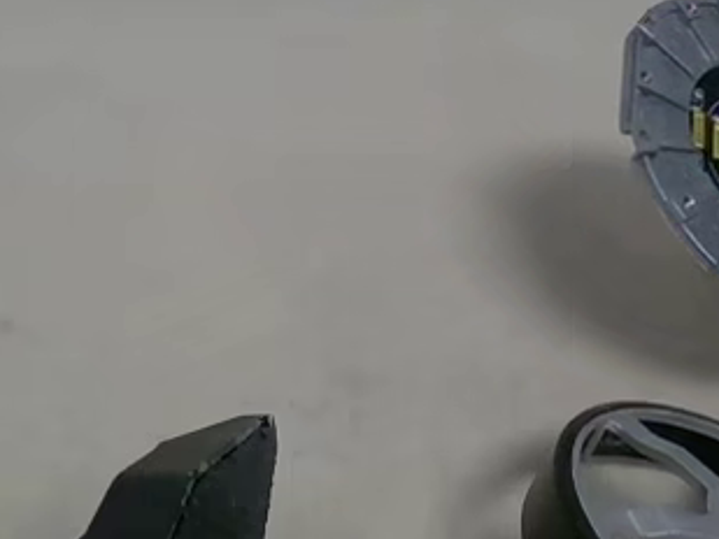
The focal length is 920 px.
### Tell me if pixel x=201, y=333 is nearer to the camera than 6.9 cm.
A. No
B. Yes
A.

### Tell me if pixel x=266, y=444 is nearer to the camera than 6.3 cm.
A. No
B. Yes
A.

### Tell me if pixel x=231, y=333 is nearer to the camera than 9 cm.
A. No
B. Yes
A.

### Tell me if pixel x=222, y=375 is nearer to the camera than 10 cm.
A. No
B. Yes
A.

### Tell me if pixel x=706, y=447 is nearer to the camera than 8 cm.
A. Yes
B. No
B.

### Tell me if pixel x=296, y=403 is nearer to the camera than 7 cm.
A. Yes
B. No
B.

